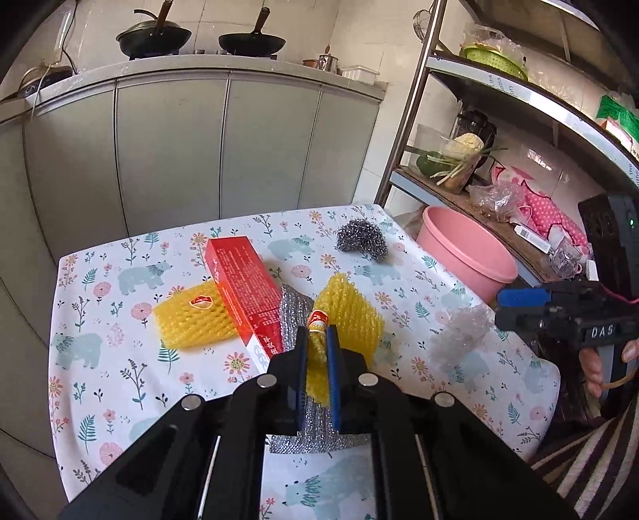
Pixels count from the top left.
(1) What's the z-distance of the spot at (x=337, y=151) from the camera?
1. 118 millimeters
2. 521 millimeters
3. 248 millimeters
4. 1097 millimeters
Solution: 4.
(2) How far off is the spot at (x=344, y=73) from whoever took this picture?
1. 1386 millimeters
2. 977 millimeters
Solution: 2.
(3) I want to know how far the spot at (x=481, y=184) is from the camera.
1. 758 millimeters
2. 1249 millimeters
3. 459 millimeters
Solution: 1.
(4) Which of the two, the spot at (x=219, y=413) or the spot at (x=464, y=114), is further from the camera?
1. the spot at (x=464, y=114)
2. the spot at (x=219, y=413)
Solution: 1.
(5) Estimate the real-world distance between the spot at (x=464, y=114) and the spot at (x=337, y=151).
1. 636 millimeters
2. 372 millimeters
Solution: 1.
